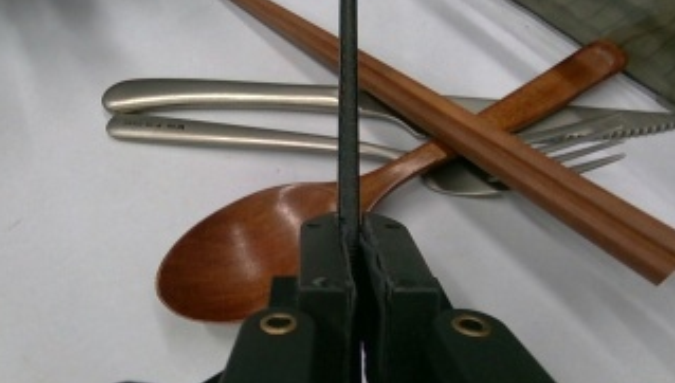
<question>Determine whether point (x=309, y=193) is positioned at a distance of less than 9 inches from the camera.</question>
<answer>Yes.</answer>
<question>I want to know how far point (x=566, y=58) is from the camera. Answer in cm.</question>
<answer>Approximately 19.5 centimetres.</answer>
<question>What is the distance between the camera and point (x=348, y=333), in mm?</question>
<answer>Approximately 73 millimetres.</answer>
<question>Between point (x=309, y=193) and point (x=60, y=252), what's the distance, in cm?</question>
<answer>Approximately 9.8 centimetres.</answer>
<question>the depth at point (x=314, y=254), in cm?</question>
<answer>Approximately 8.2 centimetres.</answer>
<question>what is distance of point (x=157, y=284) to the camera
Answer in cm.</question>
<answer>Approximately 13.4 centimetres.</answer>
